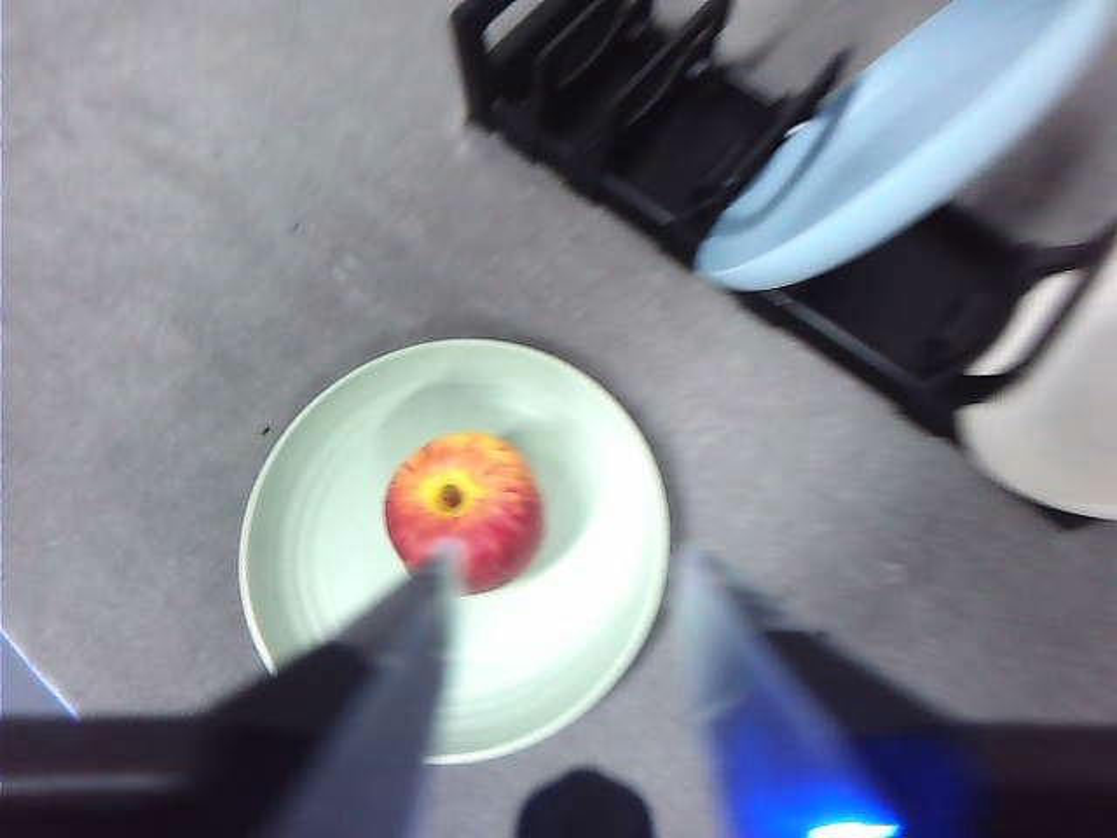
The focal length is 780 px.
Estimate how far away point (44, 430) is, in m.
0.41
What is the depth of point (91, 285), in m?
0.44
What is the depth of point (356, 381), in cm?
39.8
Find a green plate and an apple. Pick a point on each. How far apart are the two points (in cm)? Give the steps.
Green plate: at (541, 646), depth ≈ 37.4 cm
Apple: at (463, 489), depth ≈ 33.2 cm
Gap across the image ≈ 8.5 cm
Depth gap = 37.4 - 33.2 = 4.2 cm
Distance = √(gap across the image² + depth gap²) = √(8.5² + 4.2²) = 9.5 cm
